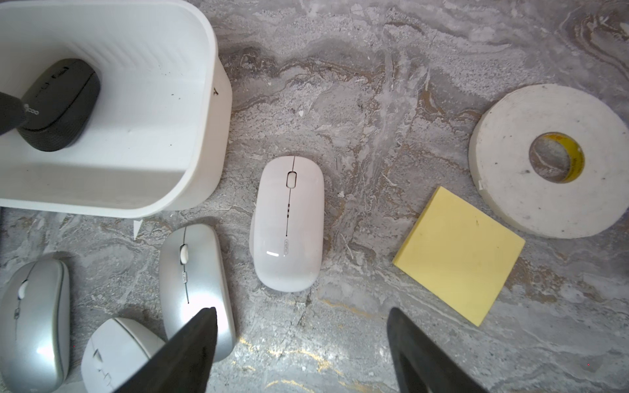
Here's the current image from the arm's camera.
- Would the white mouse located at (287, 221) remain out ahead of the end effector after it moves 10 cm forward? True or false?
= false
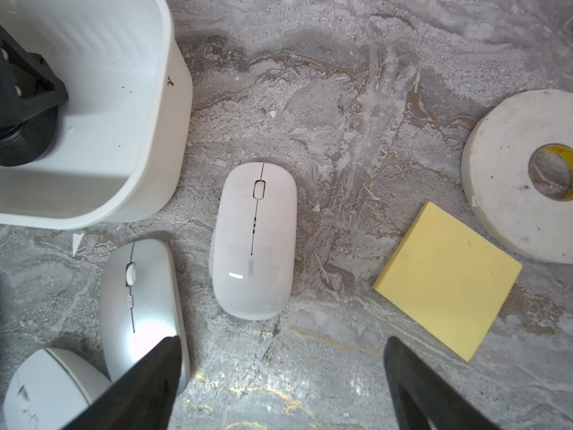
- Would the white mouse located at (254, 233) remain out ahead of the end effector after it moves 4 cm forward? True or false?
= true
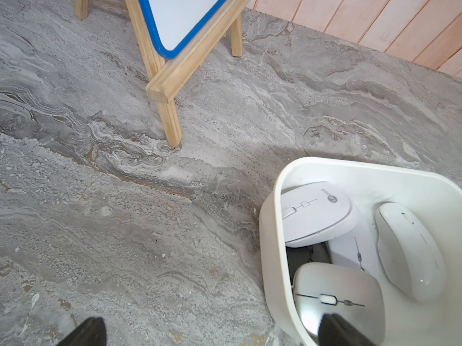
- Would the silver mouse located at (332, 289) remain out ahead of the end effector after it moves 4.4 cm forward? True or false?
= true
